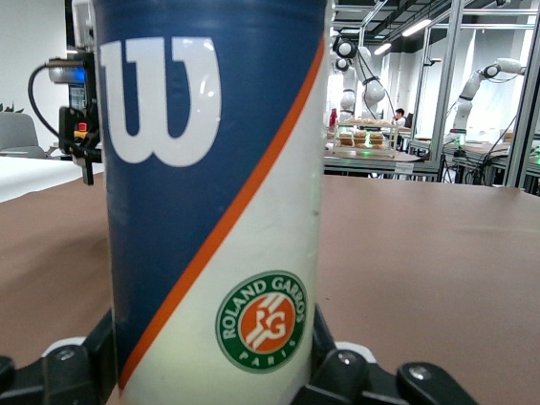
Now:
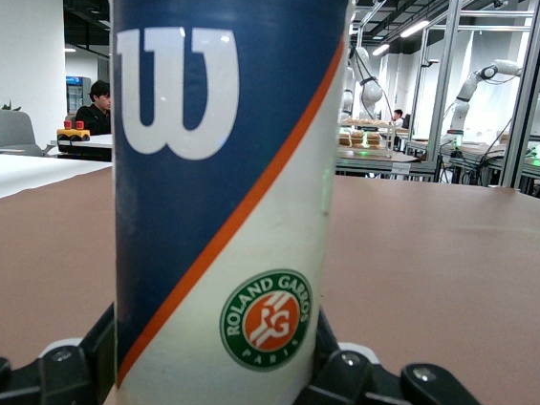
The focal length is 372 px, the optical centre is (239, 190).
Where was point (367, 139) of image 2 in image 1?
[370, 139]
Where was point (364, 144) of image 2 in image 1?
[367, 144]
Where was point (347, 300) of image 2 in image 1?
[352, 302]
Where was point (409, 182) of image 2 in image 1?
[412, 182]
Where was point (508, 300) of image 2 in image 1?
[514, 301]
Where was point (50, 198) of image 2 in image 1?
[53, 200]
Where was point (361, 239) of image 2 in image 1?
[365, 240]
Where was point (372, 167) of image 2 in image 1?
[375, 167]
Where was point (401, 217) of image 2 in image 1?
[405, 217]
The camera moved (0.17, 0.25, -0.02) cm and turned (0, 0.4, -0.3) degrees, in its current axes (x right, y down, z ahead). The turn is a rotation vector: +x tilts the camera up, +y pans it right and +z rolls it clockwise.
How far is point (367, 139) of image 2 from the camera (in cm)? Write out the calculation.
Match in image 1: (370, 139)
Lens distortion: small
With the camera's turn undone = (370, 139) rotated by (0, -0.4, 0.3) degrees = (367, 140)
Parallax in y = 140 - 139 = 1 px, too small to triangulate
Estimated depth ≈ 194.1 cm
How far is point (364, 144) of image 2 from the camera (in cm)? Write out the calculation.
Match in image 1: (367, 144)
Lens distortion: small
With the camera's turn undone = (367, 144) rotated by (0, -0.4, 0.3) degrees = (364, 145)
Parallax in y = 145 - 144 = 1 px, too small to triangulate
Estimated depth ≈ 193.9 cm
